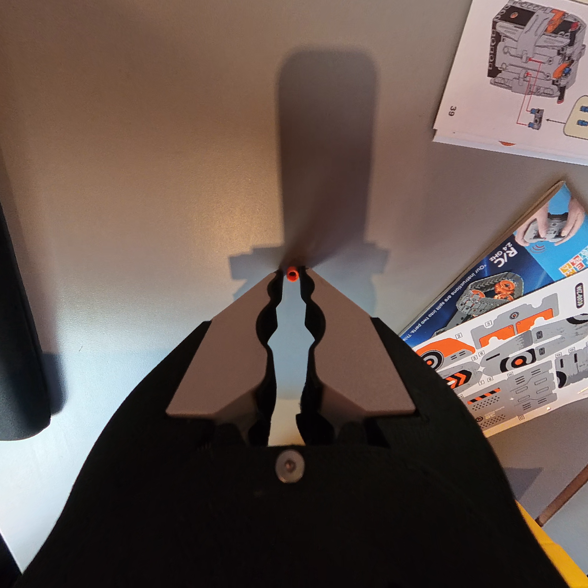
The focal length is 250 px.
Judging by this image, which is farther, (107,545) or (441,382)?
(441,382)

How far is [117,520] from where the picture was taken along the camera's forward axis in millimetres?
43

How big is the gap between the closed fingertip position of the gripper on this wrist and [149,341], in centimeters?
10.8

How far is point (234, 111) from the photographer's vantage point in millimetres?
121

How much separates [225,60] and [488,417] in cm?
31.1

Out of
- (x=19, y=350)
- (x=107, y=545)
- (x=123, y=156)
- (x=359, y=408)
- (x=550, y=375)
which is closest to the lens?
(x=107, y=545)

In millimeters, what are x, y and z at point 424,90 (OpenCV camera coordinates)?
(65, -101, 122)

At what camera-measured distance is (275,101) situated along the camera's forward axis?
12.0 cm

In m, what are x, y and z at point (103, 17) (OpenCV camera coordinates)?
(-0.081, -0.117, 0.105)

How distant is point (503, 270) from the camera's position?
16.0 cm

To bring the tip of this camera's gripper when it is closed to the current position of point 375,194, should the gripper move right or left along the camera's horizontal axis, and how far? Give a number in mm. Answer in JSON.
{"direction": "right", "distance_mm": 48}

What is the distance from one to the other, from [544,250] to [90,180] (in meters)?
0.266

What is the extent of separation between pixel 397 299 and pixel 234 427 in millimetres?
140

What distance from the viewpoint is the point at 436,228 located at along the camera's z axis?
0.150 metres

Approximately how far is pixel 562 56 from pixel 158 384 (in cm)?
22.5

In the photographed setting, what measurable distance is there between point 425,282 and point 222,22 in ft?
0.562

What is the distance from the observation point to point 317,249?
0.494 ft

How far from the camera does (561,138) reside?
0.436 ft

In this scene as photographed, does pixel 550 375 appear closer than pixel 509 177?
No

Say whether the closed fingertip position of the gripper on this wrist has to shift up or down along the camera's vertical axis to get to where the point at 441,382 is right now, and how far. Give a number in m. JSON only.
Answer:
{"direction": "down", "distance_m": 0.039}

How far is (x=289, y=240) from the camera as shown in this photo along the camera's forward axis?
14.7 centimetres

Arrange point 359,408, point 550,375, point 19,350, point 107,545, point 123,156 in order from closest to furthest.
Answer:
point 107,545
point 359,408
point 123,156
point 19,350
point 550,375

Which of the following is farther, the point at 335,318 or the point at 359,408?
the point at 335,318

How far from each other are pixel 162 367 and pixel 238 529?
0.050 meters

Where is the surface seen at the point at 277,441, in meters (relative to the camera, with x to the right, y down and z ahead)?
(-0.015, 0.129, 0.216)

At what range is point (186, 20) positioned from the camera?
107mm

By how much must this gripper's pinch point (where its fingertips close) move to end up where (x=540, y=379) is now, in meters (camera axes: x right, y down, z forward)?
(0.203, 0.083, 0.049)
